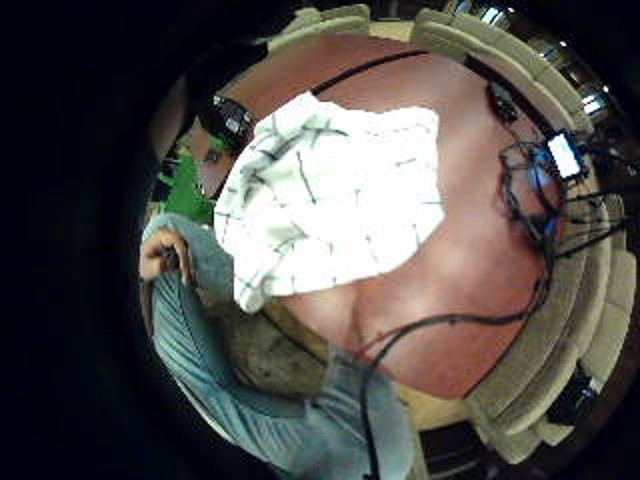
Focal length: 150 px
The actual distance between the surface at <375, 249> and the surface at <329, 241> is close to 5.8 centimeters.
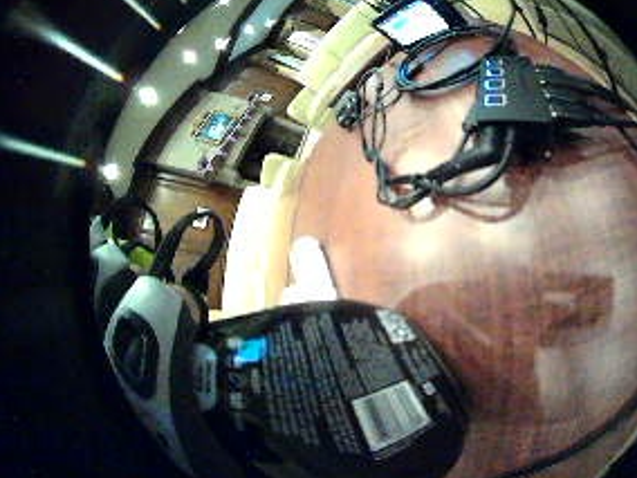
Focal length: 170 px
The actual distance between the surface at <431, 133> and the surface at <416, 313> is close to 15.7 centimeters.
